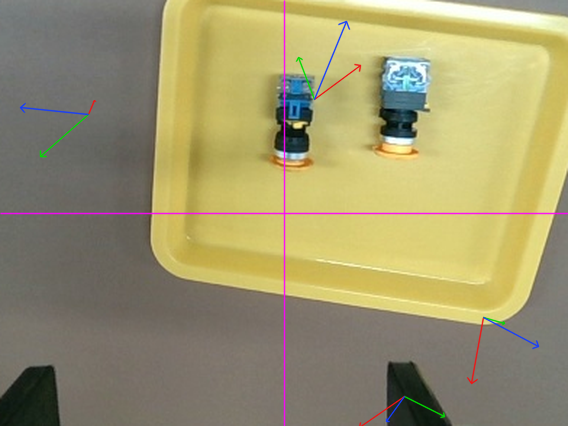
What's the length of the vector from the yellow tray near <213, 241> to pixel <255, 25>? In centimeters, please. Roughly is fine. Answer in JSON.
{"result_cm": 20}

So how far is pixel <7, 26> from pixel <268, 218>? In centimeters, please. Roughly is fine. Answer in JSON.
{"result_cm": 28}

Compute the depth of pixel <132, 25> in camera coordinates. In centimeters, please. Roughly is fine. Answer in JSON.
{"result_cm": 45}

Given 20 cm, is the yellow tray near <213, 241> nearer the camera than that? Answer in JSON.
{"result": false}

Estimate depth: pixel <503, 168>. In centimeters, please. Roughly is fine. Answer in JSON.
{"result_cm": 48}

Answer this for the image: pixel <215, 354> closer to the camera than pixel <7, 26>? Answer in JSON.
{"result": false}

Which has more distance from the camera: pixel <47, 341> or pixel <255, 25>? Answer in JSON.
{"result": "pixel <47, 341>"}

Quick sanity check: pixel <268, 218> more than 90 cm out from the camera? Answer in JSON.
{"result": false}

